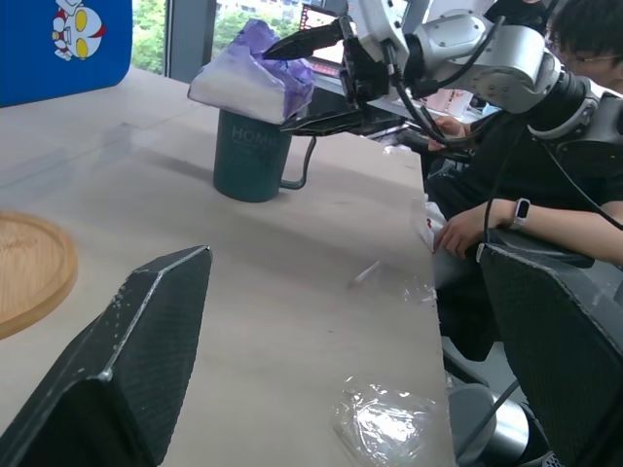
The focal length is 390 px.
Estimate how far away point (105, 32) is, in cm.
54.4
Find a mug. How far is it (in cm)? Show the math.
Location: (251, 156)
Endpoints: (250, 202), (268, 123)
Apparent size = √((268 − 250)² + (202 − 123)²) = 81 px
Real size ≈ 8.5 cm
Depth = focal length × real size / apparent size = 390 × 8.5 / 81 = 40.9 cm
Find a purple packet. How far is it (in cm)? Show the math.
Location: (254, 80)
Endpoints: (220, 54), (288, 117)
Apparent size = √((288 − 220)² + (117 − 54)²) = 93 px
Real size ≈ 8.5 cm
Depth = focal length × real size / apparent size = 390 × 8.5 / 93 = 35.6 cm
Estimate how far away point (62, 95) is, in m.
0.528
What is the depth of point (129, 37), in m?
0.593
